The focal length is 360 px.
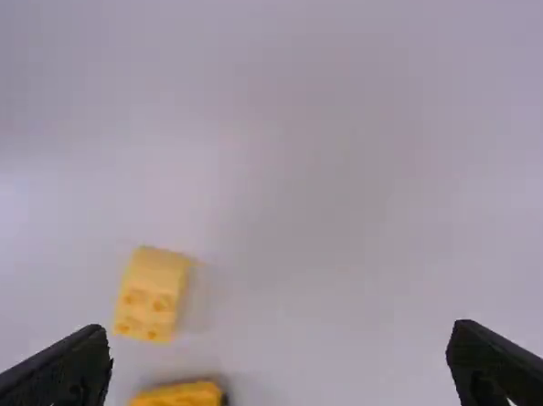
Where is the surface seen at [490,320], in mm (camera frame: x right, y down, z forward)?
(132, 71, 210)

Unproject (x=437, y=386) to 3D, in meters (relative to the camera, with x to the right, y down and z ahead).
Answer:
(0.102, 0.113, 0.213)

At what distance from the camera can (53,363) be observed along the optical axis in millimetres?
72

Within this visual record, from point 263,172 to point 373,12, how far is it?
10.7 cm

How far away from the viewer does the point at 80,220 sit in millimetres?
209

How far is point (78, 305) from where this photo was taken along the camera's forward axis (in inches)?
8.39

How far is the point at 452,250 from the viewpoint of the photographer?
20.7 centimetres

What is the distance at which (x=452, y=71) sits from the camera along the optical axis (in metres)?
0.200

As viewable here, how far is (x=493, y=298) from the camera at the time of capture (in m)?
0.209

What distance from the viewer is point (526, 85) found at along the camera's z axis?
0.656 ft

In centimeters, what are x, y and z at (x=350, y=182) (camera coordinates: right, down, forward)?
(4.5, -1.2, 20.5)

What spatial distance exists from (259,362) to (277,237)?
7.8cm

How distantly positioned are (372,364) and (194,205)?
0.143 m

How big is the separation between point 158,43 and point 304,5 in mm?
83

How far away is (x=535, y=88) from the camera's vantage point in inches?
7.87

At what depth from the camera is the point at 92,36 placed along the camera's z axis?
20.1 cm

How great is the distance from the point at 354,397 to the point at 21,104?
260mm

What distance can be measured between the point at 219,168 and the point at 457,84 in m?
0.142
